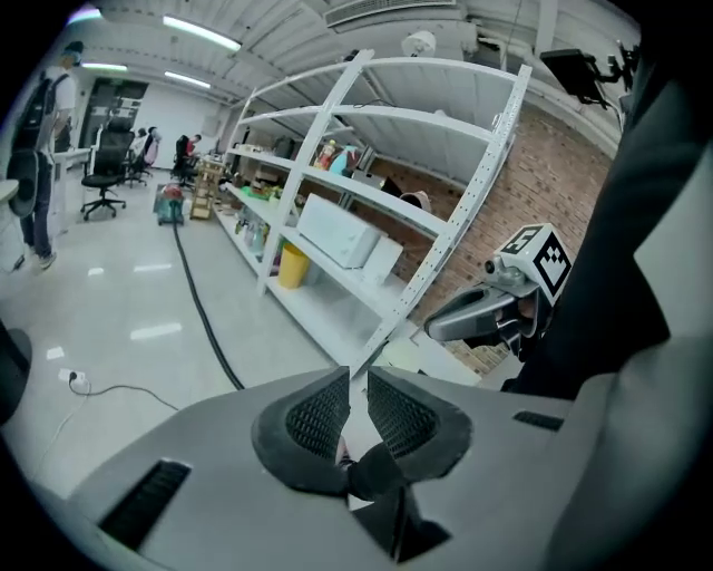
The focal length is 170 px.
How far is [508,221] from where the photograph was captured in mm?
926

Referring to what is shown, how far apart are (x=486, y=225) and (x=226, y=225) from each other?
8.386 feet

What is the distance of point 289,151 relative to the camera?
1190 millimetres

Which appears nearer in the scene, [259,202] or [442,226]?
[442,226]

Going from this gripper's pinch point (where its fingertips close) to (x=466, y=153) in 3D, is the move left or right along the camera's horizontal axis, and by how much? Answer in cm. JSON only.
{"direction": "right", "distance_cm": 56.8}

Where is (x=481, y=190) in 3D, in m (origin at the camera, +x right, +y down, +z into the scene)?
(0.465, -0.354, 0.502)

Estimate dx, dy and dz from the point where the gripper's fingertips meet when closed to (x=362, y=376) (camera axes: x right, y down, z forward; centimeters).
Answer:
(2.0, 54.1, 89.4)

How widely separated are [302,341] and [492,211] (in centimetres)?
165.6

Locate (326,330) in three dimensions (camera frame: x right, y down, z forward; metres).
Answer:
(-0.210, 0.314, 1.100)

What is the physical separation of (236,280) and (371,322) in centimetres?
121.9

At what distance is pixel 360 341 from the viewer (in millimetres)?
1145

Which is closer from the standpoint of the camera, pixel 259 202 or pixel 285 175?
pixel 259 202

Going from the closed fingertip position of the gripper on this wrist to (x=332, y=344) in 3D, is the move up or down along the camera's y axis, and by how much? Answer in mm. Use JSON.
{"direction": "down", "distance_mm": 327}

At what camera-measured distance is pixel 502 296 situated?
156 mm

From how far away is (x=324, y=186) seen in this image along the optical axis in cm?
164.6

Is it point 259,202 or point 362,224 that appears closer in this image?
point 362,224

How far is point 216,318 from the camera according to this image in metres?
0.90

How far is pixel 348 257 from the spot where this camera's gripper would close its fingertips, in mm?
793

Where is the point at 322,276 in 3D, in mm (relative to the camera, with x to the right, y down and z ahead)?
(-327, -73, 1522)

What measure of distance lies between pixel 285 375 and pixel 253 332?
14.14 inches

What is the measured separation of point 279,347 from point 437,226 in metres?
1.11

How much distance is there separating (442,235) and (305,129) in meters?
1.87

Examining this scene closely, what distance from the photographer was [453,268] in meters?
1.17

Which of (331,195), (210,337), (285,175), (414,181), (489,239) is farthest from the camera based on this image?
(285,175)

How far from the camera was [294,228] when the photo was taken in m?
1.14

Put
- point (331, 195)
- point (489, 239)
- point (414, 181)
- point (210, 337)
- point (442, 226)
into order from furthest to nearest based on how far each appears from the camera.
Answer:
point (331, 195) → point (414, 181) → point (489, 239) → point (210, 337) → point (442, 226)

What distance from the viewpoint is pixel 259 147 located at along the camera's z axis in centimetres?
144.6
